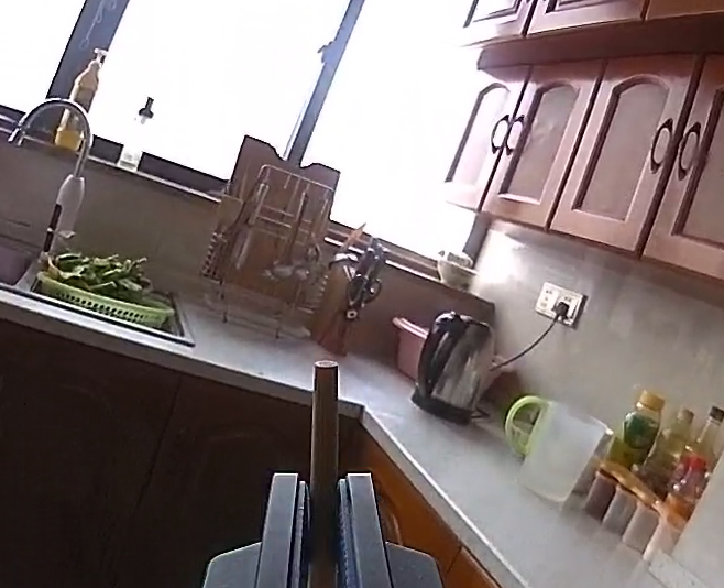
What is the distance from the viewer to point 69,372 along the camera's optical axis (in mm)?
1030

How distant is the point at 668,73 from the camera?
1.27 m

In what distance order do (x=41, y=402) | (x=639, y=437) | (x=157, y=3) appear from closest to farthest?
(x=41, y=402)
(x=639, y=437)
(x=157, y=3)

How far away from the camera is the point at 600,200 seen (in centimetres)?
137.5

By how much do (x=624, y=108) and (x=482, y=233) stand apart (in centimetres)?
71.0

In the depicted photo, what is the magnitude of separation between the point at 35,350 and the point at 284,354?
0.51 m

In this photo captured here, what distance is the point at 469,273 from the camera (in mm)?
1950

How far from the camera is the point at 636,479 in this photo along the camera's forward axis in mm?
1187

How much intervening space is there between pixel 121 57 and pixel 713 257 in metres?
1.44

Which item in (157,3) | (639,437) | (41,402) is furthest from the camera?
(157,3)

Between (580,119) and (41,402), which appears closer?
(41,402)

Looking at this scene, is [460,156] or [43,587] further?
[460,156]

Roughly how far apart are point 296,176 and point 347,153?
27.5 cm

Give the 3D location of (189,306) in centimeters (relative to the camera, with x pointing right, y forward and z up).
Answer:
(-37.3, 146.8, -2.6)

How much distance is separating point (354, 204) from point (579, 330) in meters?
0.72

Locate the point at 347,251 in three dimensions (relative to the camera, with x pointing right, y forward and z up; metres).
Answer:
(-0.036, 1.684, 0.103)

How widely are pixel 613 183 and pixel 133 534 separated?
45.35 inches

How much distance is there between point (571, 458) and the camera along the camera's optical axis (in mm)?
1223

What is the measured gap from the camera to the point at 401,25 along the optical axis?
1854 millimetres

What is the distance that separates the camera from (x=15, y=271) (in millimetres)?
1390

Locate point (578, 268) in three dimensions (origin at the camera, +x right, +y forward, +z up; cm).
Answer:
(54.8, 169.0, 6.8)

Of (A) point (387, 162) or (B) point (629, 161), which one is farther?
(A) point (387, 162)

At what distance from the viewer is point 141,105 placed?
1.65 m
